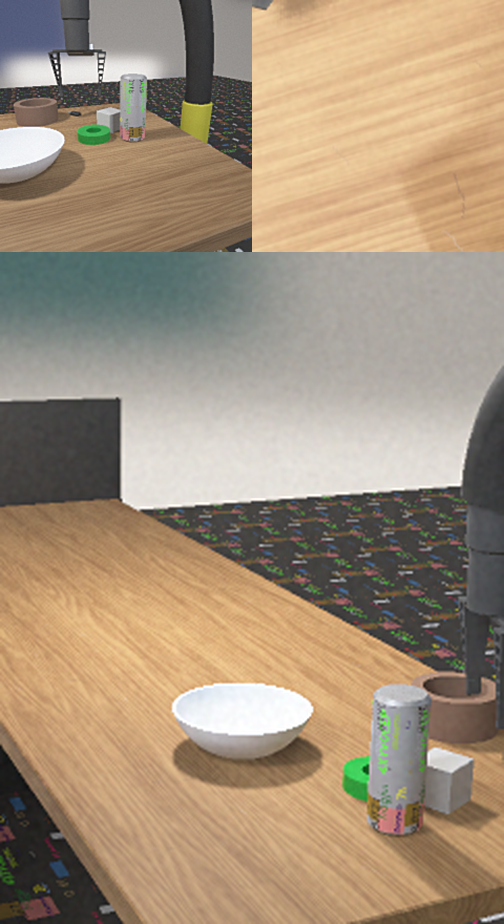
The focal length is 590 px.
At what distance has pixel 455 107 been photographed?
17.4 cm

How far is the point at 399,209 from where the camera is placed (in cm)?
18.6

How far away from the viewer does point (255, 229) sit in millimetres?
184

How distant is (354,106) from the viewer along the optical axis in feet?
0.562

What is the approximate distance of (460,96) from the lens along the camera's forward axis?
173mm

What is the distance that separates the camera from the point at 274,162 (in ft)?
0.576
